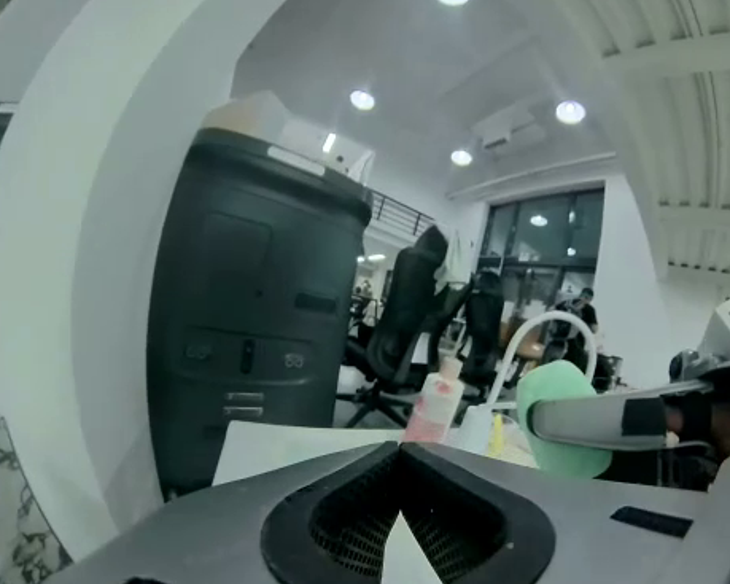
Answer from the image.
> In three-dimensional space, how far apart are the point at column 349, row 129 and the point at column 328, row 124?
0.46 meters.
> If you stretched a string from the point at column 508, row 249 straight to the point at column 237, row 156, how long would it be?
6.55 meters.
> farther from camera: the point at column 328, row 124 or the point at column 597, row 260?
The point at column 328, row 124.
> What's the depth of the point at column 237, row 156 in this frame?
0.47 meters.
> Am I right that the point at column 508, row 249 is closer to the camera than the point at column 468, row 144, or not? (Y/N)
N.
> Roughly how far is the point at column 547, row 182 from the point at column 468, row 144 in the actual scene?
2.00 meters.
> From this vantage point, how far off is the point at column 547, row 182?
4.43 meters.
> what depth is the point at column 349, row 129 at
5.08 meters.
